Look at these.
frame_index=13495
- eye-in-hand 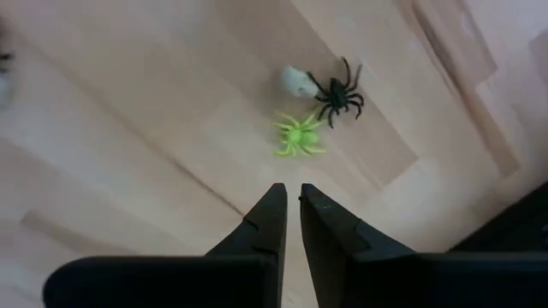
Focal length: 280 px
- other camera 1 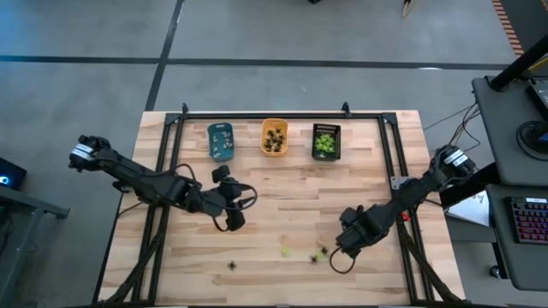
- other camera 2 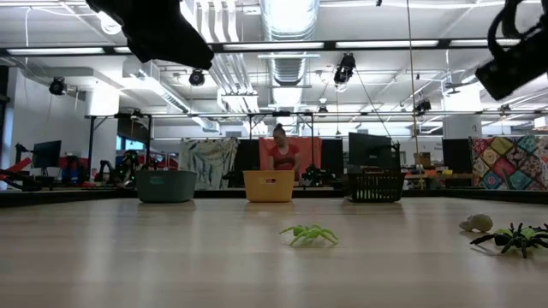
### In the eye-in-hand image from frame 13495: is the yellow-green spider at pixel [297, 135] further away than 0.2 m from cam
no

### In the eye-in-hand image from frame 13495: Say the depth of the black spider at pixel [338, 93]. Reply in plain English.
The black spider at pixel [338, 93] sits about 0.135 m away.

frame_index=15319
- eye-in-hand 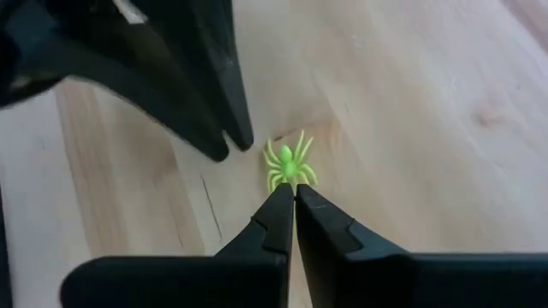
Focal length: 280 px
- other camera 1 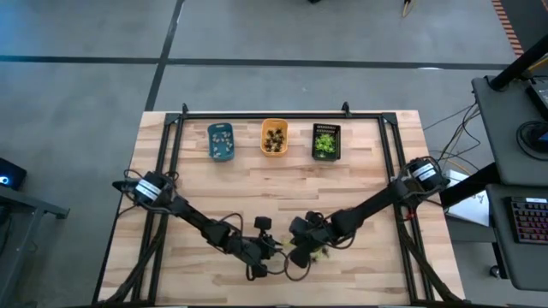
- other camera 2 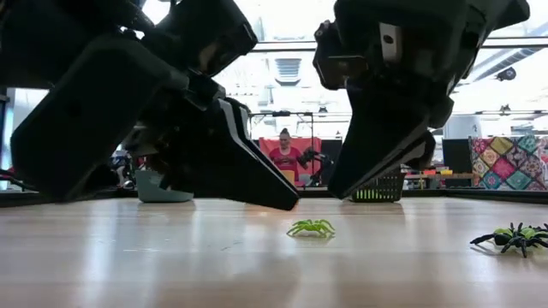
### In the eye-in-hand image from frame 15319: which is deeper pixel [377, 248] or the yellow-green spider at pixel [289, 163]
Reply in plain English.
The yellow-green spider at pixel [289, 163], by depth.

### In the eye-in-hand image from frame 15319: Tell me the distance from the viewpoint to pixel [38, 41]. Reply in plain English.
Somewhere near 0.089 m.

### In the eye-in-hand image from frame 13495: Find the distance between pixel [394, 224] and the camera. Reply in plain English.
Maybe 0.177 m.

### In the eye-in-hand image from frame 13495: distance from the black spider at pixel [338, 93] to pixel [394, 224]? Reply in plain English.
About 0.097 m apart.

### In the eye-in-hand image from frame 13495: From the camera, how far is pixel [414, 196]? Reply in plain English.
Its depth is about 0.170 m.

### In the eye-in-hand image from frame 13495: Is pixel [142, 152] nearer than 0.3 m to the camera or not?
yes

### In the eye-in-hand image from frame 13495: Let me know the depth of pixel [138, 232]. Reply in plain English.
That's 0.159 m.

